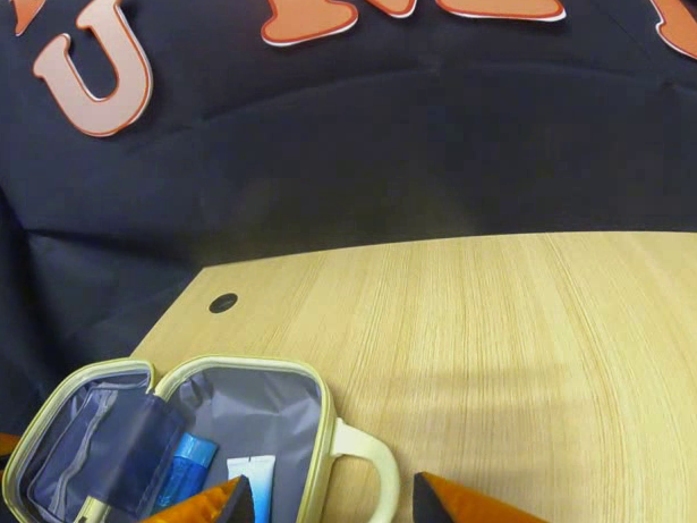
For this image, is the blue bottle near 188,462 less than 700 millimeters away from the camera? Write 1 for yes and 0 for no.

1

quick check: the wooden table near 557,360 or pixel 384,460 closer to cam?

pixel 384,460

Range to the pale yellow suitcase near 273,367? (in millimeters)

334 millimeters

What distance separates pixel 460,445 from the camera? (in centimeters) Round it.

28 centimeters

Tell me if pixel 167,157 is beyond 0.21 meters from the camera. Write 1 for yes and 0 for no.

1

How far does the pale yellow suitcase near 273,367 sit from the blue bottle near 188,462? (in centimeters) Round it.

15 centimeters

